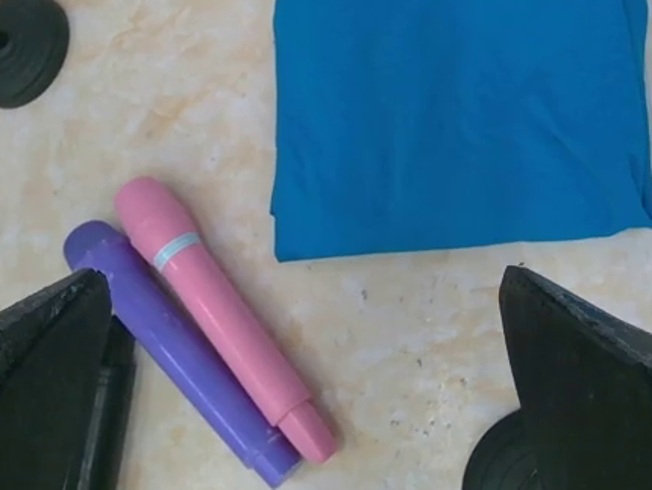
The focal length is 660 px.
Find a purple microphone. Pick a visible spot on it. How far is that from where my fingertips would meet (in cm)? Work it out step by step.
Where the fingertips would meet: pixel (304, 279), depth ~ 14.9 cm
Purple microphone: pixel (100, 251), depth ~ 46.8 cm
Forward = object depth - fingertip depth = 46.8 - 14.9 = 31.9 cm
Right of the fingertips ~ -15.4 cm
Down from the fingertips ~ 2.4 cm
Straight-line distance = sqrt(forward**2 + right**2 + down**2) = sqrt(31.9**2 + (-15.4)**2 + 2.4**2) = 35.5 cm
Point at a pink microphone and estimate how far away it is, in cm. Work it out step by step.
Location: (158, 222)
Edges: (128, 184), (325, 459)
Size in pixels = sqrt((325 - 128)**2 + (459 - 184)**2) = 338 px
Physical size ~ 23.2 cm
Depth = focal length * physical size / size in pixels = 660 * 23.2 / 338 = 45.3 cm
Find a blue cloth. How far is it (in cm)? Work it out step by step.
Location: (461, 99)
Edges: (278, 95), (643, 67)
Size in pixels = sqrt((643 - 278)**2 + (95 - 67)**2) = 366 px
Physical size ~ 23.5 cm
Depth = focal length * physical size / size in pixels = 660 * 23.5 / 366 = 42.4 cm
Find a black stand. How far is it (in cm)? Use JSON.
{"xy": [15, 50], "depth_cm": 58.1}
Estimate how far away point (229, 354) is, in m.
0.429
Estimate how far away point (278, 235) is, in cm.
45.7
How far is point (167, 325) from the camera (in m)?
0.449
